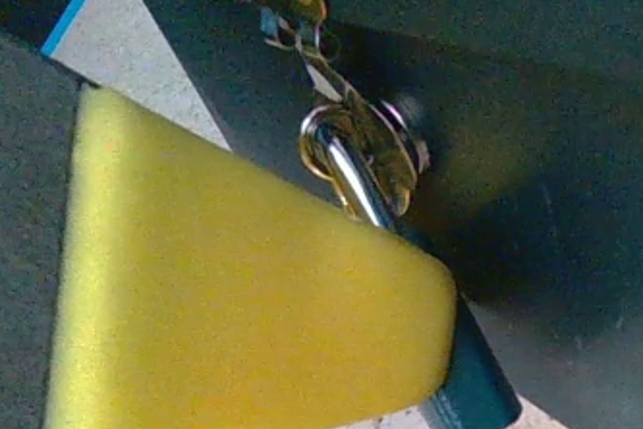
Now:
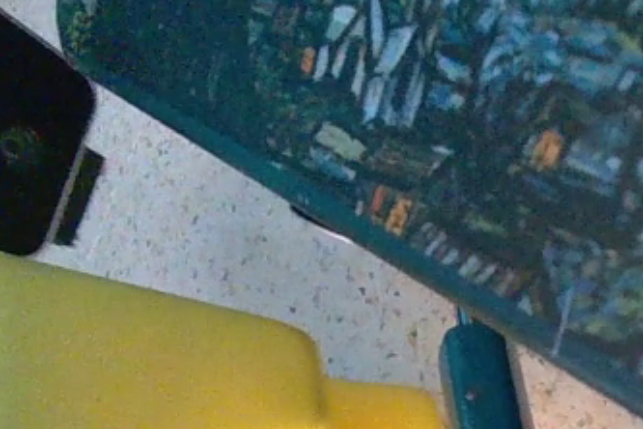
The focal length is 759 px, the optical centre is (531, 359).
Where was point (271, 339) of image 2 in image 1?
moved
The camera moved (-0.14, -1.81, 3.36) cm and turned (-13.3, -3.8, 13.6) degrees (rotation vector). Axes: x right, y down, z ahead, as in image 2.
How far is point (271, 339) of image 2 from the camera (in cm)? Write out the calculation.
Same point in image 1: it moved, so can't triangulate
Depth by eye ≈ 9.2 cm
